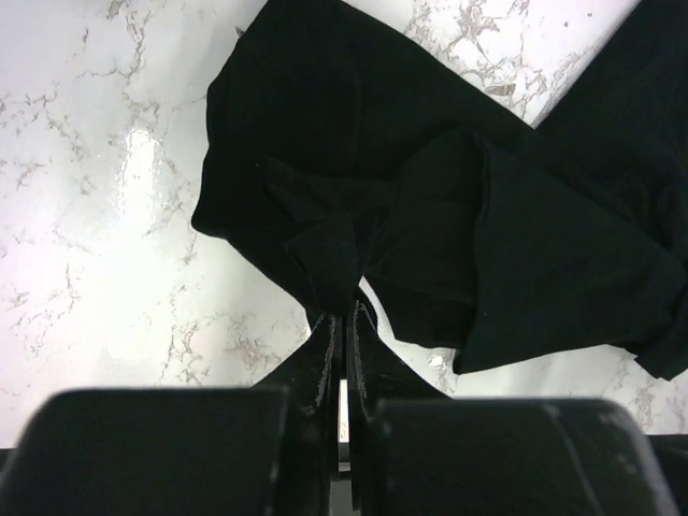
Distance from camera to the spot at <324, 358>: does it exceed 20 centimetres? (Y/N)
N
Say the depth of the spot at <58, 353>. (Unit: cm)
around 26.4 centimetres
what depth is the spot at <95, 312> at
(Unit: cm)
around 26.5 centimetres
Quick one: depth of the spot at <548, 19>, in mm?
around 308 millimetres
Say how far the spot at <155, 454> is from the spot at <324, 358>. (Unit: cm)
around 6.4 centimetres
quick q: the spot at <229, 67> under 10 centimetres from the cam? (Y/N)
N
